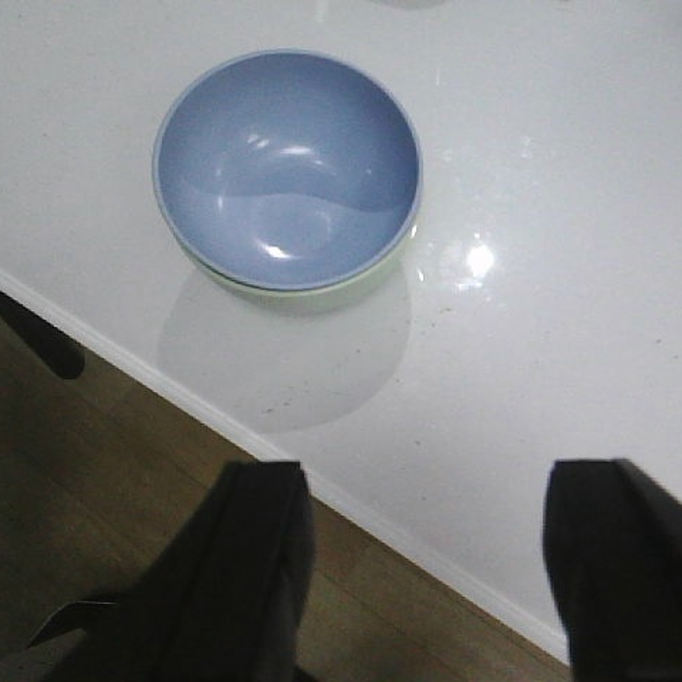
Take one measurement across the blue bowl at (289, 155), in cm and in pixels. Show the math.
Actual size ~ 13.4 cm
Opposite edges: (154, 171), (419, 171)
Apparent size = 419 - 154 = 265 px
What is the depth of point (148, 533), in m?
1.065
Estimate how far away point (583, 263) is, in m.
0.416
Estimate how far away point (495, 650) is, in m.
0.972
